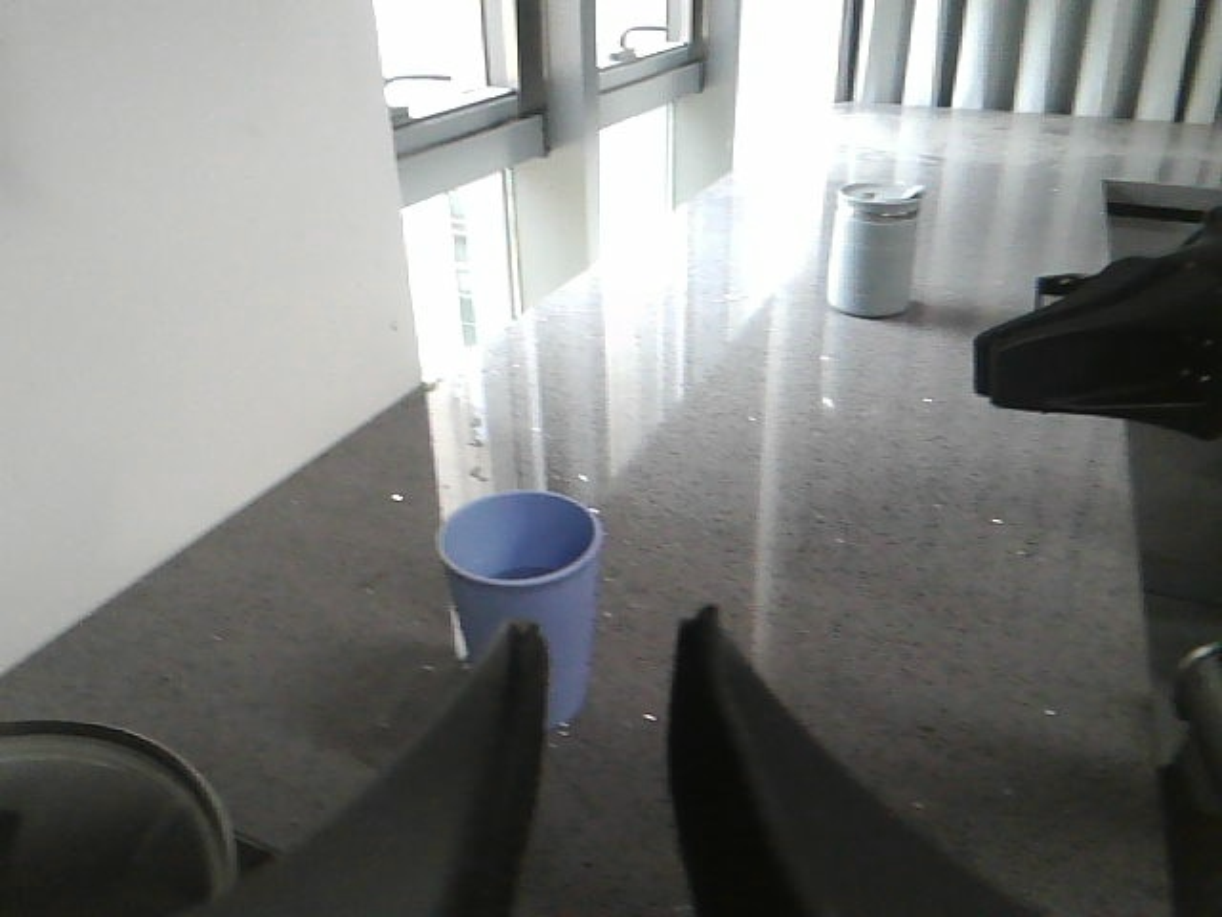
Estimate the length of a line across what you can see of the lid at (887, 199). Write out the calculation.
True span ≈ 7.9 cm
Edge pixels: (841, 199), (921, 199)
Apparent span = 921 − 841 = 80 px
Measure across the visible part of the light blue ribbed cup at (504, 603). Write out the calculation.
True span ≈ 7.0 cm
Edge pixels: (453, 599), (595, 612)
Apparent span = √((595 − 453)² + (612 − 599)²) = 143 px
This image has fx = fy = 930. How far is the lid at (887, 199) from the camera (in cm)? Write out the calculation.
Depth = focal length × true span ÷ apparent span = 930 × 7.9 ÷ 80 = 91.8 cm
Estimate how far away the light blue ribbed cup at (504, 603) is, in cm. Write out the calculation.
Depth = focal length × true span ÷ apparent span = 930 × 7.0 ÷ 143 = 45.5 cm
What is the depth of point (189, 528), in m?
0.63
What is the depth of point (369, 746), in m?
0.47
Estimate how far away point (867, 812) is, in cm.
7.2
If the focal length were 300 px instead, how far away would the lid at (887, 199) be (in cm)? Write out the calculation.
Depth = focal length × true span ÷ apparent span = 300 × 7.9 ÷ 80 = 29.6 cm
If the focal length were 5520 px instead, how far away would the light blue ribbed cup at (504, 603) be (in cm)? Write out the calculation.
Depth = focal length × true span ÷ apparent span = 5520 × 7.0 ÷ 143 = 270.2 cm
